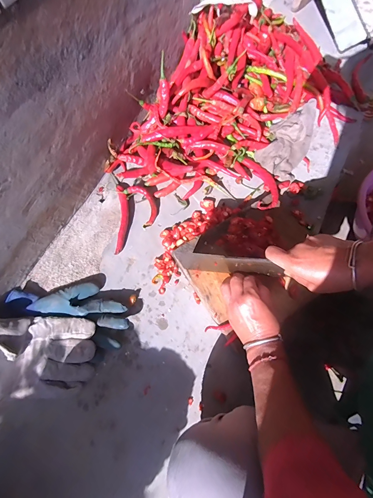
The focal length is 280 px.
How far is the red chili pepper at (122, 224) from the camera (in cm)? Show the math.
Opposite edges: (121, 185), (119, 254)
Physical size ~ 13.7 cm
Size in pixels = sqrt((121 - 119)**2 + (254 - 185)**2) = 69 px
Depth = focal length * physical size / size in pixels = 280 * 13.7 / 69 = 55.6 cm
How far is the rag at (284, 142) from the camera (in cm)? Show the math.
Opposite edges: (314, 101), (270, 172)
Physical size ~ 18.1 cm
Size in pixels = sqrt((314 - 270)**2 + (172 - 101)**2) = 84 px
Depth = focal length * physical size / size in pixels = 280 * 18.1 / 84 = 60.3 cm
